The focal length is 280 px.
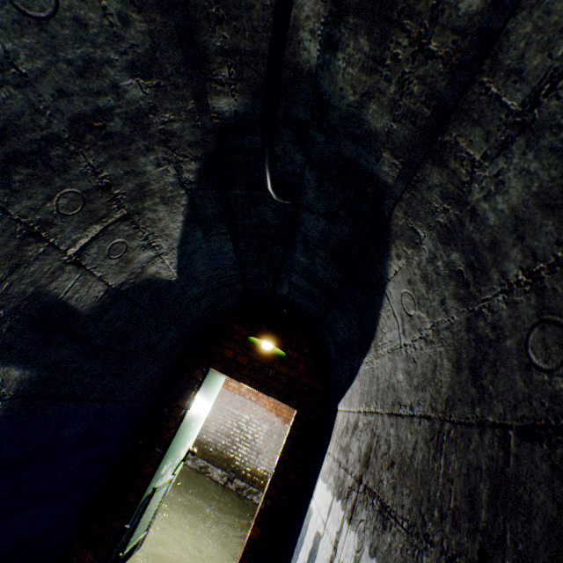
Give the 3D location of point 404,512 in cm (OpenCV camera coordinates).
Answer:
(42, 79, 97)

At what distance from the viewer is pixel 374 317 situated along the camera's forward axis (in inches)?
66.4

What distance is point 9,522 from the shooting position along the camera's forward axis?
165cm

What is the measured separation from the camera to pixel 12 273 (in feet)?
3.67

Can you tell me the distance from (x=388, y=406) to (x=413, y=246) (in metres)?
0.81

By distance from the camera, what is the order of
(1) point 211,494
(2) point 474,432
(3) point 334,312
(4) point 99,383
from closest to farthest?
(2) point 474,432 → (4) point 99,383 → (3) point 334,312 → (1) point 211,494

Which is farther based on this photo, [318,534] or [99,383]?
[99,383]

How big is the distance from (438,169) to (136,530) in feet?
13.2

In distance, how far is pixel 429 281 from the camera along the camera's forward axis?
1.10 m

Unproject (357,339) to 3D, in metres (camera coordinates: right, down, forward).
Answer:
(0.56, 0.42, 2.05)

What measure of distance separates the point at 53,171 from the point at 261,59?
2.87 ft

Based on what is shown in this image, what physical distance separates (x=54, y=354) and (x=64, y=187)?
2.94 ft

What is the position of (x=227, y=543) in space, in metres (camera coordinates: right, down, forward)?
(-0.99, 4.79, 5.16)

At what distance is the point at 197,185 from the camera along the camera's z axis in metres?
1.51

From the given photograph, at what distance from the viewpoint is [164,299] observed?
2217 mm

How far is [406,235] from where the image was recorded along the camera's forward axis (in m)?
1.16

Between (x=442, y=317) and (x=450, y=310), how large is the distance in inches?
2.3

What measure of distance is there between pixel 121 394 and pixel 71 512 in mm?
1021

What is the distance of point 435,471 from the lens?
0.89m

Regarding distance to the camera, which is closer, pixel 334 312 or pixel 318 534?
pixel 318 534

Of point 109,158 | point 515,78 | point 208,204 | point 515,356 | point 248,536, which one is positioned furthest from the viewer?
point 248,536

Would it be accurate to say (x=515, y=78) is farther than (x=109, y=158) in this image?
No

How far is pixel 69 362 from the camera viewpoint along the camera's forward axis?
1597 millimetres
